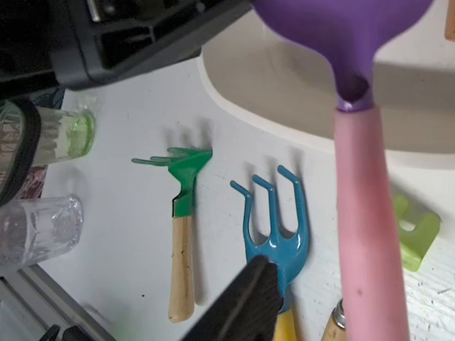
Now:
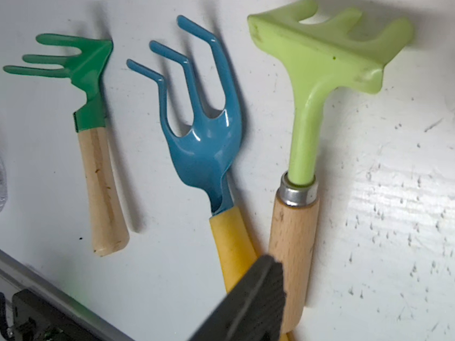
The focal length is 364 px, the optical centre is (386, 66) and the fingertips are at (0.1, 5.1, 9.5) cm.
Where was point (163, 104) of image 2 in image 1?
[247, 214]
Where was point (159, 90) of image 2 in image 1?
[245, 203]
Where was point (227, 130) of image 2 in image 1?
[296, 250]
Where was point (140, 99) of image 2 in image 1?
[224, 201]
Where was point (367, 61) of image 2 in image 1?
[409, 250]
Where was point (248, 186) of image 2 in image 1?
[301, 294]
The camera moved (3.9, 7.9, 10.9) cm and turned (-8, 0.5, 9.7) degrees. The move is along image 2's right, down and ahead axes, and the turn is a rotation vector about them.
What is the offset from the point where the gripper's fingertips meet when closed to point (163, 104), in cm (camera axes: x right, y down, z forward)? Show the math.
In image 1: (247, 214)
Lens distortion: small
With the camera's turn undone = (247, 214) rotated by (8, -0.5, -9.7) degrees = (272, 178)
Disparity in x = 272 − 163 = 109 px
Pixels from centre = 272 − 386 = -114 px
Depth = (focal length × move right − pixels from centre × move ahead) ÷ disparity = (364 × 3.9 − (-114) × 10.9) ÷ 109 = (1419.6 − (-1242.6)) ÷ 109 = 2662.2 ÷ 109 = 24.4 cm
Right of the camera ≈ -15.0 cm
Down from the camera ≈ 2.4 cm
From the fingertips = (right, down, depth) − fingertips = (-15.0, 2.4, 24.4) − (0.1, 5.1, 9.5) = (-15.1, -2.7, 14.9) cm
Is that point where the fingertips would close? no
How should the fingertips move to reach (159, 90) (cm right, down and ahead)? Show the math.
In image 1: (245, 203)
Lens distortion: small
With the camera's turn undone = (245, 203) rotated by (8, -0.5, -9.7) degrees = (268, 169)
Disparity in x = 268 − 159 = 109 px
Pixels from centre = 268 − 386 = -118 px
Depth = (focal length × move right − pixels from centre × move ahead) ÷ disparity = (364 × 3.9 − (-118) × 10.9) ÷ 109 = (1419.6 − (-1286.2)) ÷ 109 = 2705.8 ÷ 109 = 24.8 cm
Right of the camera = (x − centre x) × depth ÷ focal length = (159 − 386) × 24.8 ÷ 364 = -15.5 cm
Down from the camera = (y − centre y) × depth ÷ focal length = (90 − 66) × 24.8 ÷ 364 = 1.6 cm
From the fingertips = (right, down, depth) − fingertips = (-15.5, 1.6, 24.8) − (0.1, 5.1, 9.5) = (-15.6, -3.5, 15.3) cm
Is that point where the fingertips would close? no
